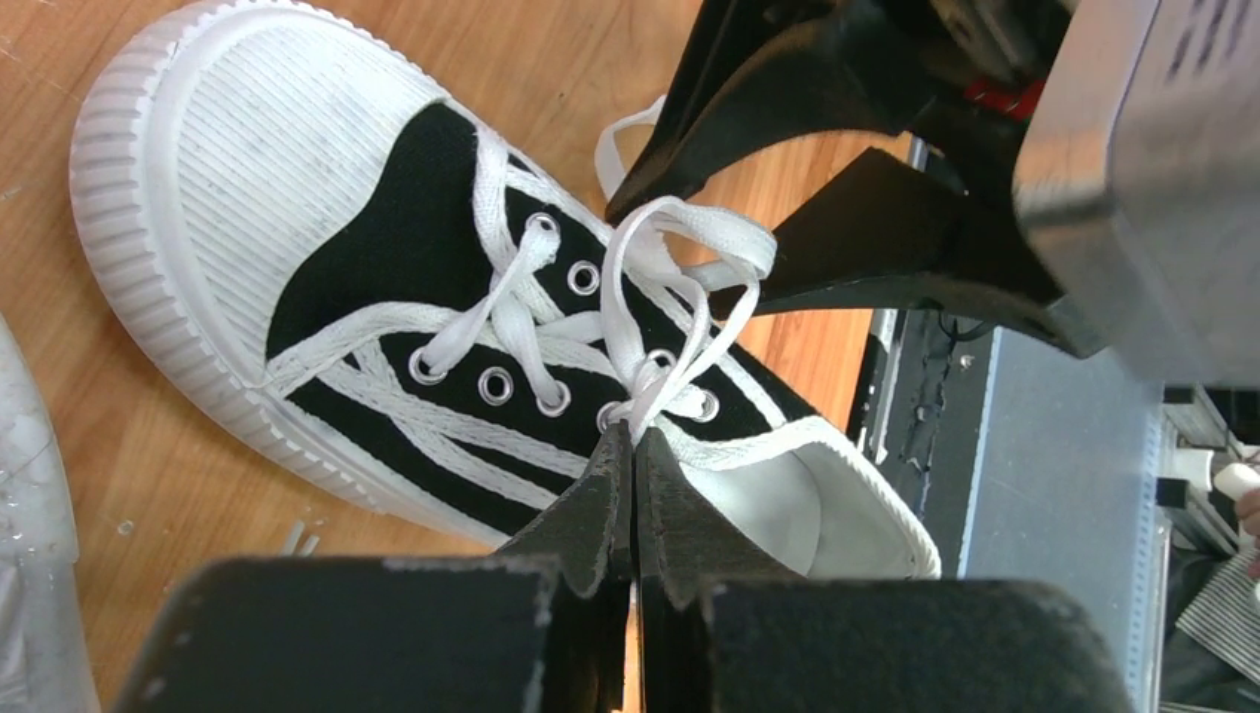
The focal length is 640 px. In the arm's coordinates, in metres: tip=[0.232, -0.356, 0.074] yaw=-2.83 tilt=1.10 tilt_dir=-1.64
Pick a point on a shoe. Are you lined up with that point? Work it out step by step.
Shoe: at (372, 297)
Going straight down, the gripper lands at: (512, 430)
Offset right in the picture ≈ -0.054 m
Offset up in the picture ≈ 0.030 m
Picture right, in the arm's axes = (cos(yaw), sin(yaw)) = (cos(-2.83), sin(-2.83)) = (-0.952, -0.307)
Picture up, in the arm's axes = (-sin(yaw), cos(yaw)) = (0.307, -0.952)
Move = offset right × picture right + offset up × picture up = -0.054 × (-0.952, -0.307) + 0.030 × (0.307, -0.952) = (0.061, -0.012) m
Goal = tip + move = (0.232, -0.356) + (0.061, -0.012) = (0.293, -0.368) m
Length of the move = √(0.061² + (-0.012)²) = 0.062 m
Lined up (within 0.02 m)? 0.062 ≥ 0.02, so no
